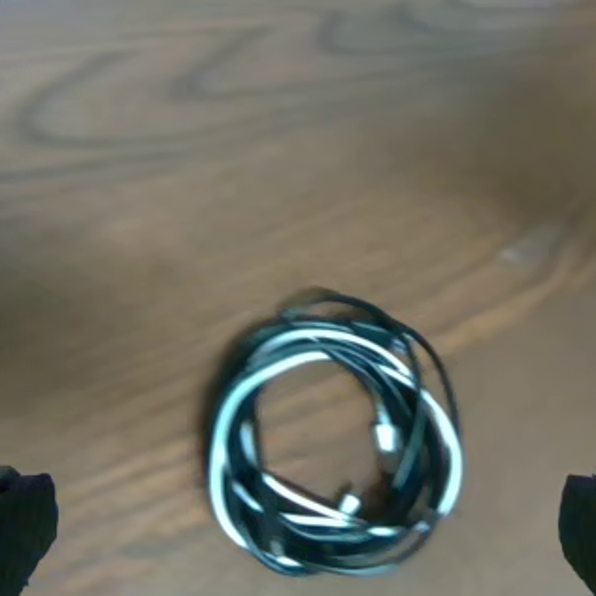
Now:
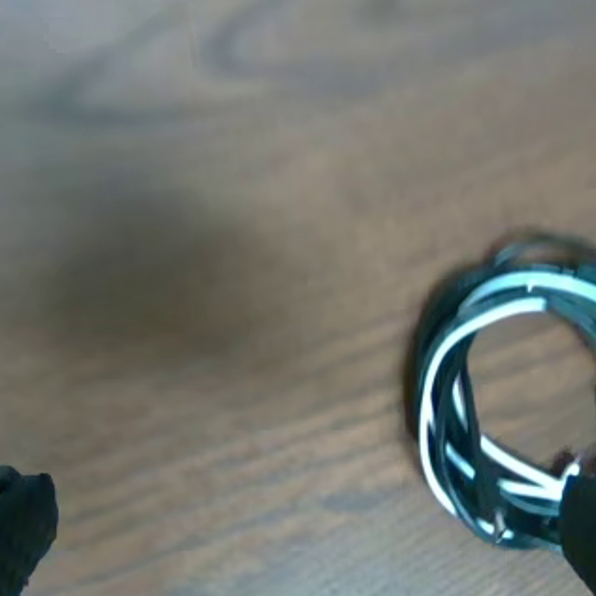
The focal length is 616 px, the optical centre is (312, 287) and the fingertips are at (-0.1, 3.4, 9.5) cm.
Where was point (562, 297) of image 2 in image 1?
[344, 346]
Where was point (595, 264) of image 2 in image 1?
[366, 321]
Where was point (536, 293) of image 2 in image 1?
[321, 344]
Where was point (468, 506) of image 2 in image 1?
[256, 541]
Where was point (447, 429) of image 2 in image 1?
[239, 471]
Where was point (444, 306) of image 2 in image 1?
[235, 359]
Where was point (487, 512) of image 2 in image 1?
[266, 544]
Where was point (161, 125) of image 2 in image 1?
out of view
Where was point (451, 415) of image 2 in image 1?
[242, 459]
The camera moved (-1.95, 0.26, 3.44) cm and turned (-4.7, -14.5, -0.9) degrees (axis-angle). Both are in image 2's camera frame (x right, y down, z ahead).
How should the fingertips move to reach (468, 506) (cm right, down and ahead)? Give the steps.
In image 1: (256, 541)
Lens distortion: small
Without the rotation = (256, 541) rotated by (4.7, 14.5, 0.9) degrees = (409, 486)
Parallax in x = 409 - 468 = -59 px
Pixels from centre = 409 - 312 = 97 px
Depth = (focal length * move right - pixels from centre * move ahead) / parallax = (616 * (-1.95) - 97 * 3.44) / (-59) = (-1201.2 - 333.68) / (-59) = -1534.88 / (-59) = 26.0 cm
Right of the camera = (x - centre x) * depth / focal length = (468 - 312) * 26.0 / 616 = 6.6 cm
Down from the camera = (y - centre y) * depth / focal length = (506 - 287) * 26.0 / 616 = 9.2 cm
Offset = (right, down, depth) - fingertips = (6.6, 9.2, 26.0) - (-0.1, 3.4, 9.5) = (6.7, 5.8, 16.5) cm
If I closed now, would that point be between the fingertips? no
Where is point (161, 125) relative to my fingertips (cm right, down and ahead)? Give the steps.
In image 1: out of view, so can't triangulate
Depth by eye: about 32.1 cm
Right of the camera = (x - centre x) * depth / focal length = (161 - 312) * 32.1 / 616 = -7.9 cm
Down from the camera = (y - centre y) * depth / focal length = (125 - 287) * 32.1 / 616 = -8.4 cm
Offset = (right, down, depth) - fingertips = (-7.9, -8.4, 32.1) - (-0.1, 3.4, 9.5) = (-7.8, -11.8, 22.6) cm
If I closed now, would that point be between the fingertips? no
